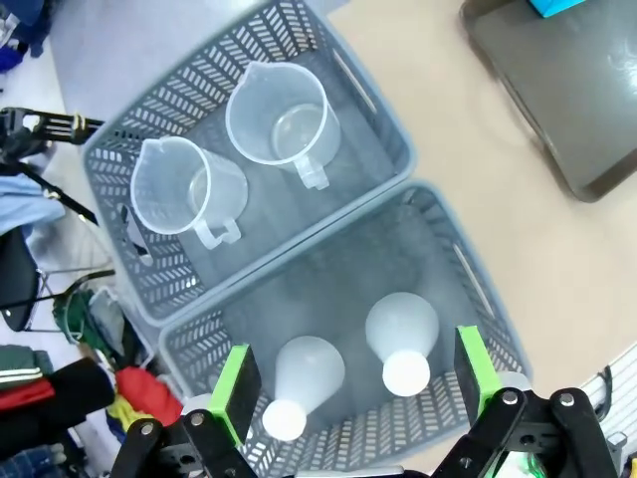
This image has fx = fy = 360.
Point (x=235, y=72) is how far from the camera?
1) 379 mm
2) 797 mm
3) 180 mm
1) 379 mm

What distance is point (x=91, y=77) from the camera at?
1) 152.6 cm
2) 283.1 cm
1) 152.6 cm

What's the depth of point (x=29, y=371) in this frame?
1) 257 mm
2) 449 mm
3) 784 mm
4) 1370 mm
3) 784 mm

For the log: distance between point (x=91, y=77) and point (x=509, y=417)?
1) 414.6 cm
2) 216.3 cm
2) 216.3 cm

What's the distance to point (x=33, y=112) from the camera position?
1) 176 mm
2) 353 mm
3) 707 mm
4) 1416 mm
3) 707 mm

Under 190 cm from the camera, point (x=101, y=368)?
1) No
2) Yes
2) Yes

